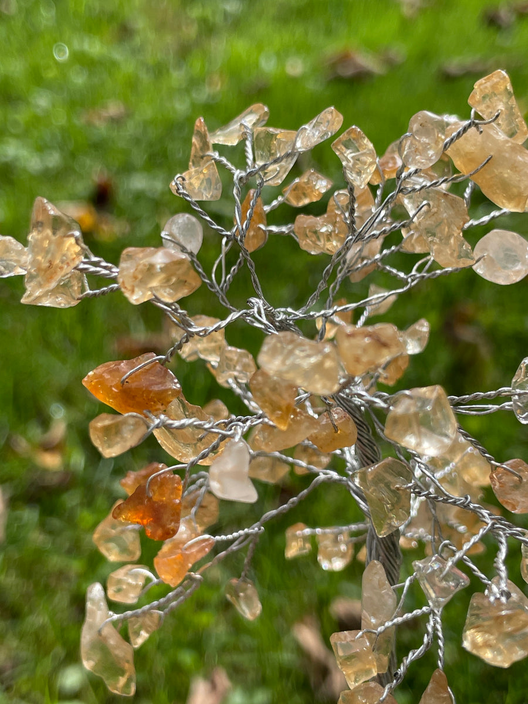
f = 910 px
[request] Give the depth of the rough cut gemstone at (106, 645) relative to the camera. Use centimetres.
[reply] About 12.0 centimetres.
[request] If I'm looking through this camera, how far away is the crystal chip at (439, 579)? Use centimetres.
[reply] About 11.1 centimetres.
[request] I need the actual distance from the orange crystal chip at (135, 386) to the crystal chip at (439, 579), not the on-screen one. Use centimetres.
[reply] About 4.4 centimetres.
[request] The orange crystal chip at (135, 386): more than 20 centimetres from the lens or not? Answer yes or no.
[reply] No.
